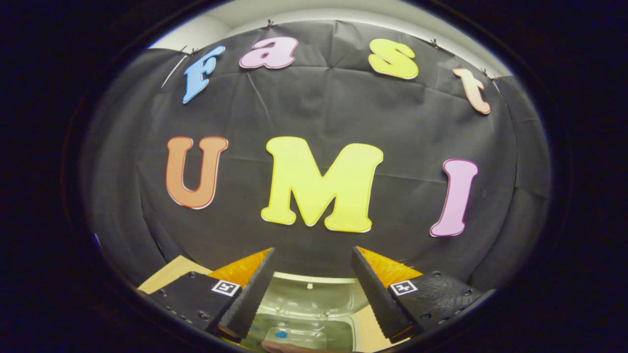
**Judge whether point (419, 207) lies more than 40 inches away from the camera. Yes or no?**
No.

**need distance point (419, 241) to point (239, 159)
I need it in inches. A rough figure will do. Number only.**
27

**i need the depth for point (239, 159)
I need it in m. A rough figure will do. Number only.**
0.46

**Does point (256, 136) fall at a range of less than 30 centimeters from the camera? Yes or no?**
No.

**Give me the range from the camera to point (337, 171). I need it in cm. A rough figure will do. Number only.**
45

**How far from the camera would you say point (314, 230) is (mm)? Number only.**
480

